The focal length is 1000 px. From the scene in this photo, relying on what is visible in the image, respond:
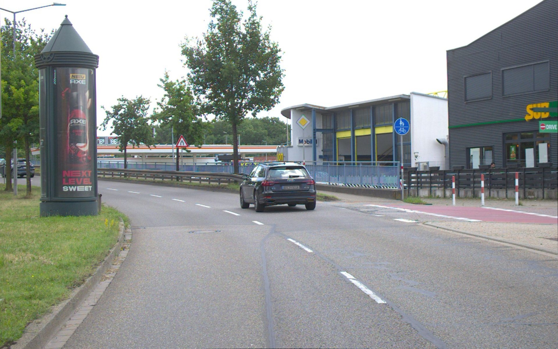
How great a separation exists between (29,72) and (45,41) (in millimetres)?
11362

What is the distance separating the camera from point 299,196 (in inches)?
1102

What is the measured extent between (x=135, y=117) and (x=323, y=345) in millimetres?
65076

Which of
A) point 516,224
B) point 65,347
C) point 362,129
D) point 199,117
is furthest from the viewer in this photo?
point 362,129

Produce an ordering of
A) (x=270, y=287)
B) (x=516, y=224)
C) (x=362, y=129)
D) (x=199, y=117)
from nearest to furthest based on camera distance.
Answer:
(x=270, y=287)
(x=516, y=224)
(x=199, y=117)
(x=362, y=129)

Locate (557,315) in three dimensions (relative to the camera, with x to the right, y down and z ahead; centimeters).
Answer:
(275, 140, 975)

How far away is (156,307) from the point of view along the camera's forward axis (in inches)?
432

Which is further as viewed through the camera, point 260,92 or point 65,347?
point 260,92

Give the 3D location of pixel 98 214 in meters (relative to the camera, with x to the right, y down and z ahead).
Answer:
(-4.76, 1.14, 26.54)

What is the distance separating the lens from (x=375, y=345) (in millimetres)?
8434

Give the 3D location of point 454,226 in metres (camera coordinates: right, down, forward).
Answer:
(4.04, 1.25, 22.65)

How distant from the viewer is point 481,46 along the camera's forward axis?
48.2 meters

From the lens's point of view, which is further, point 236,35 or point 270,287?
point 236,35

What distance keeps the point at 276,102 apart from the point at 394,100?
61.1 ft

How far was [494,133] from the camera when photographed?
1877 inches

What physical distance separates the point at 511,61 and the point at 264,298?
3691cm

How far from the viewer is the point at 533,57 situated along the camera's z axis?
44.4 meters

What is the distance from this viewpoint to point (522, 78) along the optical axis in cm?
4539

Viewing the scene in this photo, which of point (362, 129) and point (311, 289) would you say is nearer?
point (311, 289)

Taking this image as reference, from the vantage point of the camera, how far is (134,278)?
1378cm

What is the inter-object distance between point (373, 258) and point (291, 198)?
12.3m

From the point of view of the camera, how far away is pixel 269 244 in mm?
19426

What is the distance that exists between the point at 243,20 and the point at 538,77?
14.7m
